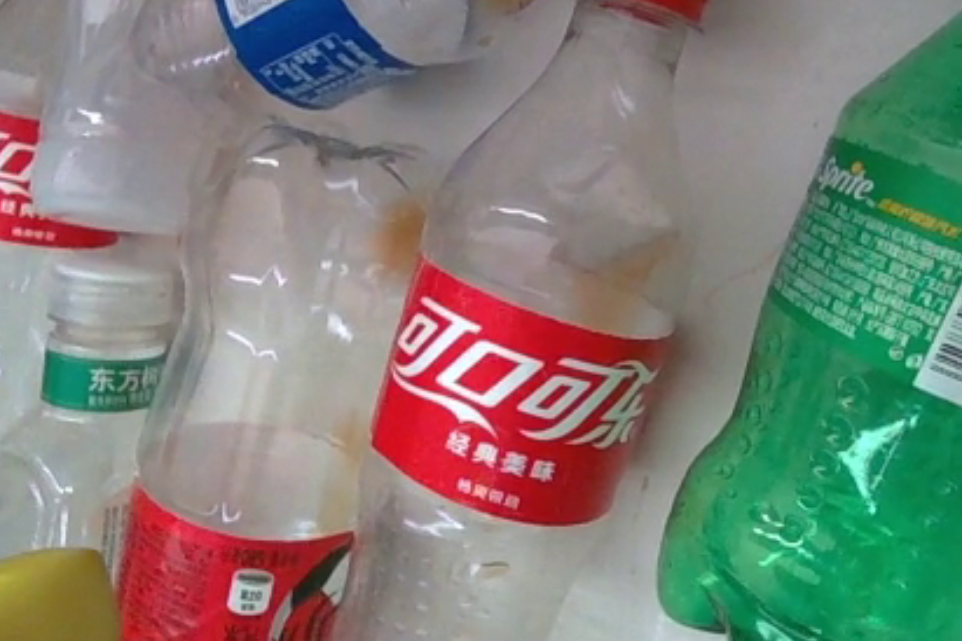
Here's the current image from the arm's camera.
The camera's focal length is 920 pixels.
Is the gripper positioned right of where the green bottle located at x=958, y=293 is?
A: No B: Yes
A: No
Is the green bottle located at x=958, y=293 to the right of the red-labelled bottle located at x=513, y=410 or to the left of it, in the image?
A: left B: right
B: right
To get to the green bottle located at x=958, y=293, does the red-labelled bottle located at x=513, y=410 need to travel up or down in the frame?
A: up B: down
A: up
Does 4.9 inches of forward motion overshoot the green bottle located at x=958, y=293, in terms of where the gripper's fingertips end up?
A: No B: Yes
B: Yes
